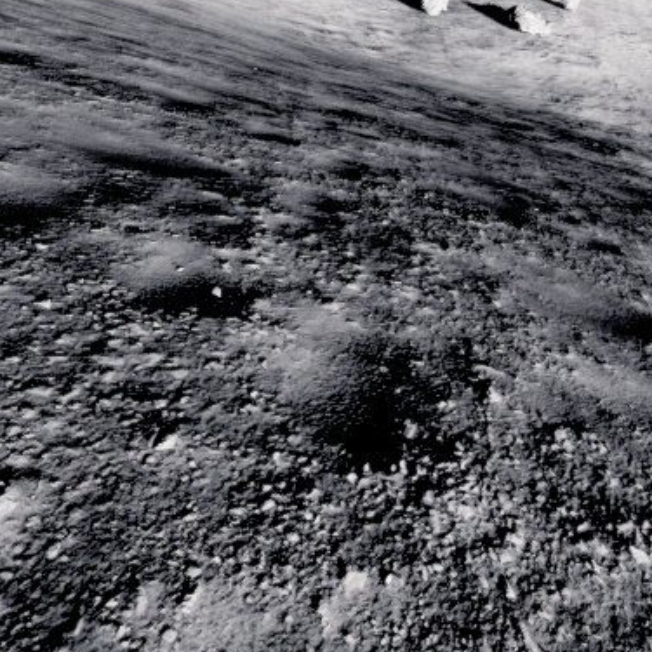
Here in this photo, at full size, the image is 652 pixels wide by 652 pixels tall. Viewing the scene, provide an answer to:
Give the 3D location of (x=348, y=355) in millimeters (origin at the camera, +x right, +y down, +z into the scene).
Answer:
(99, 132, 2854)

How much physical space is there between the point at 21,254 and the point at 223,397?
4.10ft

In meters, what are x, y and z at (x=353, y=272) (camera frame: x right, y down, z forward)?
(0.17, -0.38, 3.77)

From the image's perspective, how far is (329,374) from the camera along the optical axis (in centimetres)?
265

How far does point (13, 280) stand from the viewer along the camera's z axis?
2327 millimetres

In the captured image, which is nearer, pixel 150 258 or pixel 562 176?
pixel 150 258

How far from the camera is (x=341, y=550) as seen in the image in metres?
1.87

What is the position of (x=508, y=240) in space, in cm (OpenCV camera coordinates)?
(182, -90, 584)

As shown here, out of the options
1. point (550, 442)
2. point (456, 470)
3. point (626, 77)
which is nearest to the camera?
point (456, 470)

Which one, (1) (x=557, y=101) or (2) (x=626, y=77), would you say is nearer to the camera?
(1) (x=557, y=101)

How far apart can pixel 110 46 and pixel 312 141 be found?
402 cm

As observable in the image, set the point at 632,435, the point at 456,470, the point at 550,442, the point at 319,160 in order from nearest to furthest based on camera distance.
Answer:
the point at 456,470 → the point at 550,442 → the point at 632,435 → the point at 319,160

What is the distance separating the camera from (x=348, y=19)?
31.2m

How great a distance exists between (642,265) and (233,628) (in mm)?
6772

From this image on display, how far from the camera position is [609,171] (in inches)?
579

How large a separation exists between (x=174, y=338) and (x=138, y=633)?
49.4 inches

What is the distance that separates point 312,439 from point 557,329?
2586mm

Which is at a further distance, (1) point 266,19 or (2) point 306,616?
(1) point 266,19

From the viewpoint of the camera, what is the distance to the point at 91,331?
226 centimetres

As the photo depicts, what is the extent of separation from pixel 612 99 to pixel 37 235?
123ft

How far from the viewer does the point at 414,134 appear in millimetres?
10061

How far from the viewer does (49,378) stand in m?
1.96

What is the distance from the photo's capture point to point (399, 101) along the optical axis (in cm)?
1411
